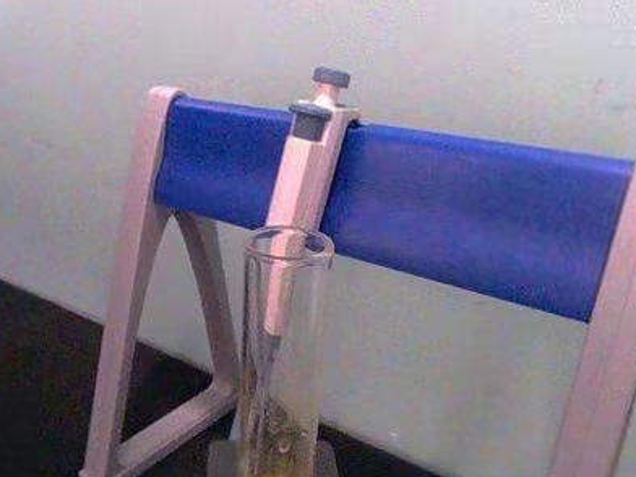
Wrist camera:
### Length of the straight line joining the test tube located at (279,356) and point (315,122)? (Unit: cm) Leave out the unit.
20.5

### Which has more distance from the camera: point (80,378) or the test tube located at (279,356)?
point (80,378)

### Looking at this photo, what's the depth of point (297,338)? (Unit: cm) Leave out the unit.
11.8

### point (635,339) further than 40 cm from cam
nope

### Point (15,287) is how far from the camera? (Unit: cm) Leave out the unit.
73.0

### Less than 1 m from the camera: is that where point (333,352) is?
yep

